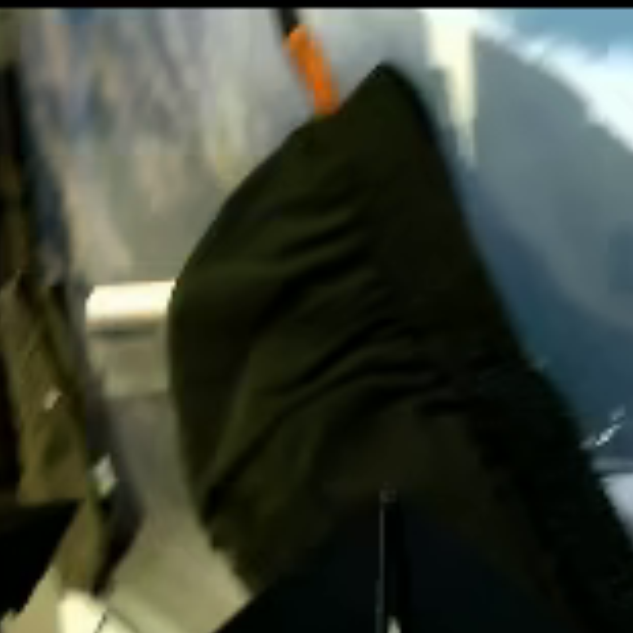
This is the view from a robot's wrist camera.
The camera sees the surface at <63, 63> at a depth of 0.871 metres.
Measured from the camera, the closer of the surface at <492, 610> and the surface at <602, 91> is the surface at <492, 610>.
In the real scene, the surface at <475, 341> and the surface at <108, 475> are separated by 0.518 metres, point to point.
Looking through the camera, the surface at <475, 341> is about 0.480 metres away.
